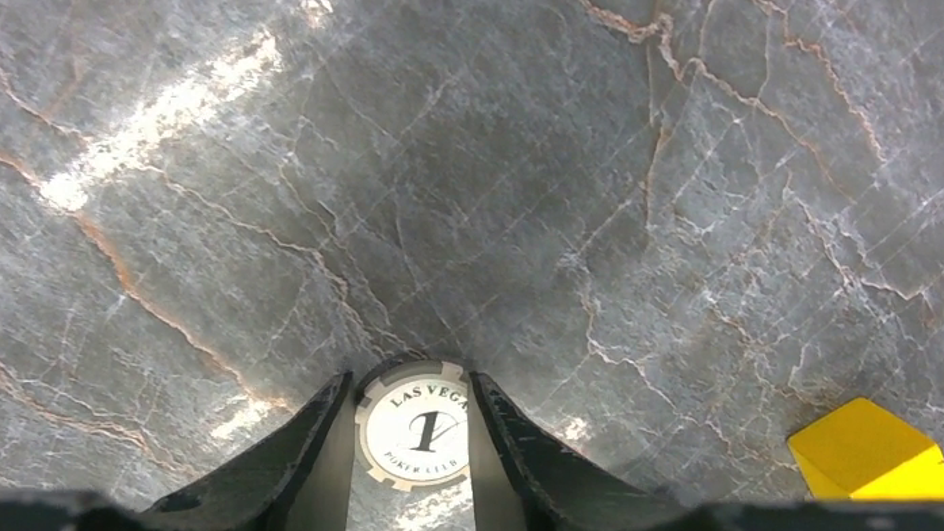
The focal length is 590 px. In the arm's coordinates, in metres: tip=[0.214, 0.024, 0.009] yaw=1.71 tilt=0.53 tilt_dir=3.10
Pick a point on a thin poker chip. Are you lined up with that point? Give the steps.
Thin poker chip: pixel (415, 401)
Spot straight below the gripper: (410, 388)
Gap right in the image ~ 0.001 m
Gap up in the image ~ -0.003 m
Image right, in the arm's axes = (cos(yaw), sin(yaw)) = (cos(1.71), sin(1.71)) = (-0.139, 0.990)
Image up, in the arm's axes = (-sin(yaw), cos(yaw)) = (-0.990, -0.139)
Move = gap right * image right + gap up * image up = 0.001 * (-0.139, 0.990) + (-0.003) * (-0.990, -0.139) = (0.003, 0.001) m
Target = tip + move = (0.214, 0.024) + (0.003, 0.001) = (0.217, 0.025) m
Distance to move = sqrt(0.003**2 + 0.001**2) = 0.003 m
Lined up (within 0.02 m)? 0.003 < 0.02, so yes
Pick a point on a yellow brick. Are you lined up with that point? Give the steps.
Yellow brick: pixel (866, 455)
Spot straight below the gripper: (410, 388)
Gap right in the image ~ 0.120 m
Gap up in the image ~ -0.020 m
Image right, in the arm's axes = (cos(yaw), sin(yaw)) = (cos(1.71), sin(1.71)) = (-0.139, 0.990)
Image up, in the arm's axes = (-sin(yaw), cos(yaw)) = (-0.990, -0.139)
Move = gap right * image right + gap up * image up = 0.120 * (-0.139, 0.990) + (-0.020) * (-0.990, -0.139) = (0.003, 0.122) m
Target = tip + move = (0.214, 0.024) + (0.003, 0.122) = (0.217, 0.146) m
Distance to move = sqrt(0.003**2 + 0.122**2) = 0.122 m
Lined up (within 0.02 m)? 0.122 >= 0.02, so no
